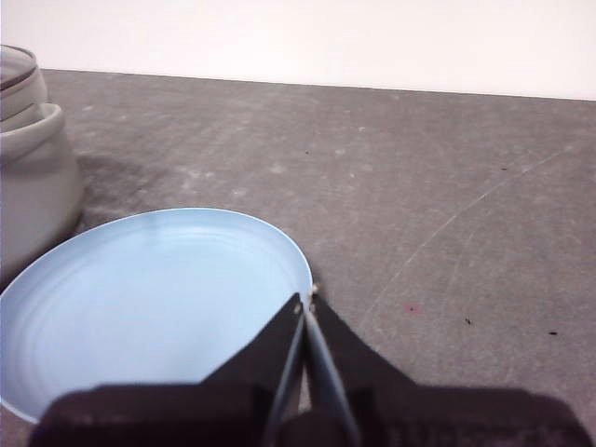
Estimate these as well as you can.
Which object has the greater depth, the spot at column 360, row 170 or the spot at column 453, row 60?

The spot at column 453, row 60.

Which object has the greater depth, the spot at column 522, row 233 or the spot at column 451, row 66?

The spot at column 451, row 66.

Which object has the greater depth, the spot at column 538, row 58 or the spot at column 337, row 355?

The spot at column 538, row 58.

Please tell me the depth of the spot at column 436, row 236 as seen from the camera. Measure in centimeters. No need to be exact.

36 centimetres.

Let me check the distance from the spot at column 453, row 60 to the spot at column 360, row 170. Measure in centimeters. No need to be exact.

35 centimetres.

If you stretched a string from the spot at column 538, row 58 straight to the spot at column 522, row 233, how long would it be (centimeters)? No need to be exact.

43 centimetres.

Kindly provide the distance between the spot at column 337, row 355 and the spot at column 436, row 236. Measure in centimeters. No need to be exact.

29 centimetres.

